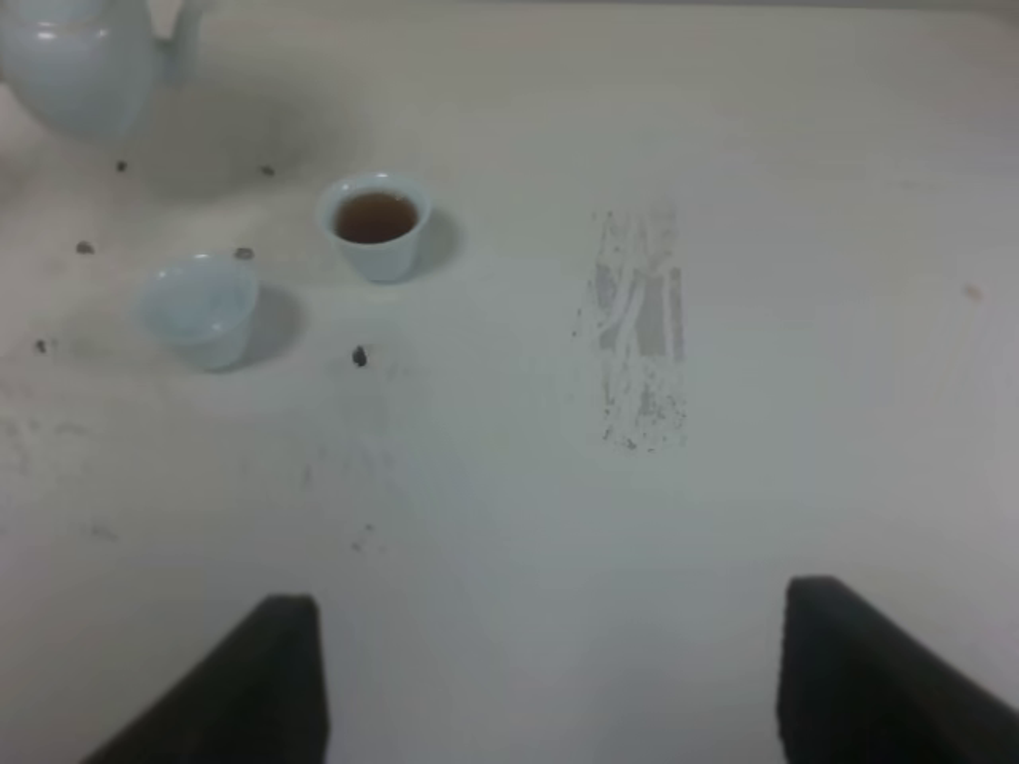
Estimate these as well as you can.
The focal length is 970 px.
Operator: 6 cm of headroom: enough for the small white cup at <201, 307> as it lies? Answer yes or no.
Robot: yes
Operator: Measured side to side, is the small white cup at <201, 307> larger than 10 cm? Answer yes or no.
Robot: no
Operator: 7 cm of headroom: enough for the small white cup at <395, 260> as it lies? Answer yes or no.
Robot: yes
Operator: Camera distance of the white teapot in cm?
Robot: 40.5
